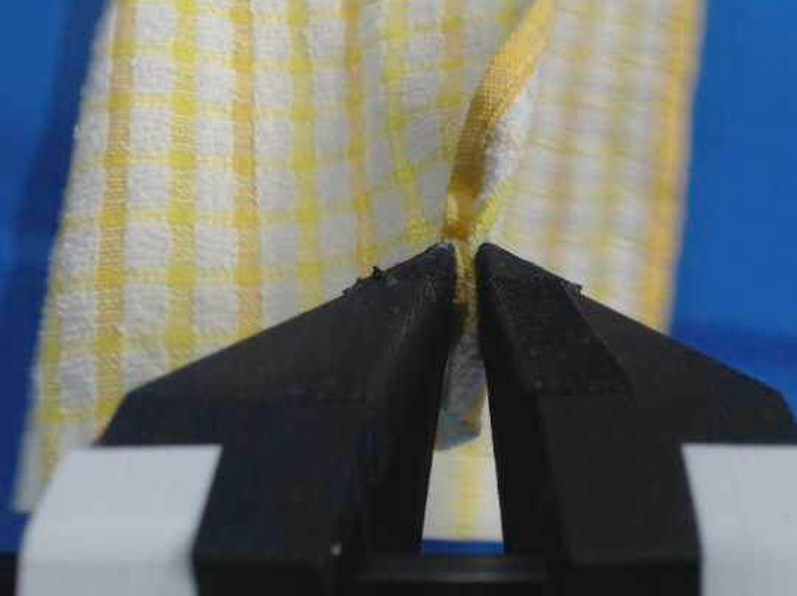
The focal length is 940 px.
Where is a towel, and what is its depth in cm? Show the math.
Pixel: (342, 80)
Edge pixels: (71, 168), (678, 231)
Apparent size = sqrt((678 - 71)^2 + (231 - 168)^2) = 610 px
Actual size ≈ 14.5 cm
Depth = focal length * actual size / apparent size = 940 * 14.5 / 610 = 22.3 cm
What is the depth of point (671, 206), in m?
0.238
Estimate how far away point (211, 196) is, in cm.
20.6
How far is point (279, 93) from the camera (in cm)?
22.1
